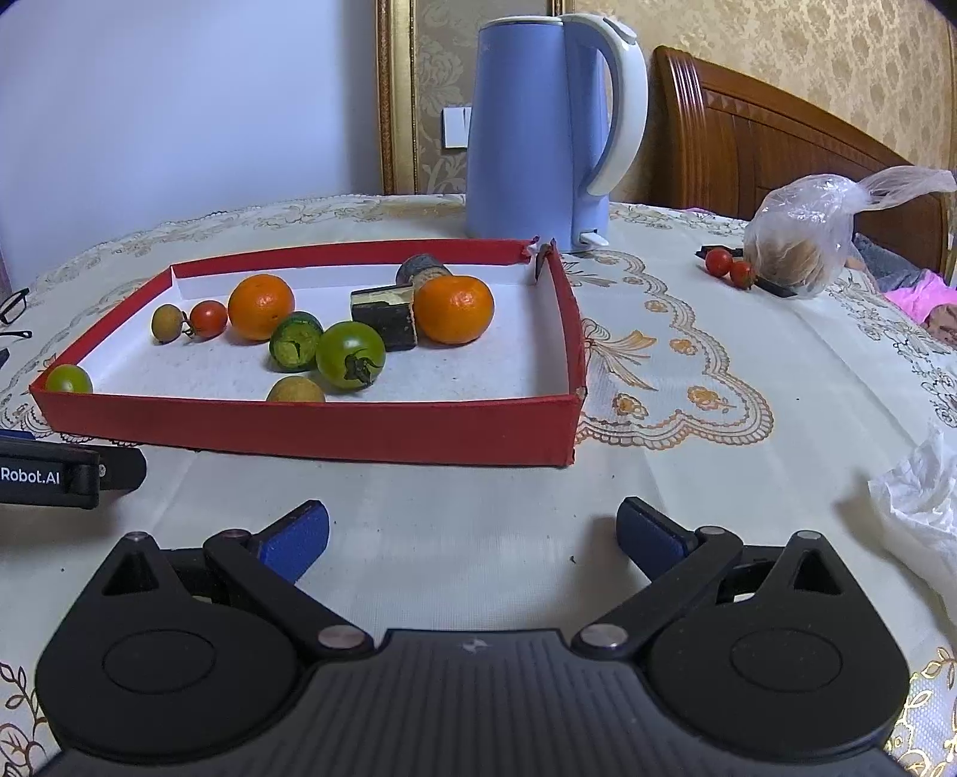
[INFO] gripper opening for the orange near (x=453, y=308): 0.04 m.
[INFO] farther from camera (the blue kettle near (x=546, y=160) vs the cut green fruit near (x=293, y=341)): The blue kettle.
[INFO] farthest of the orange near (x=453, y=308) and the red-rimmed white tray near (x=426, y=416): The orange.
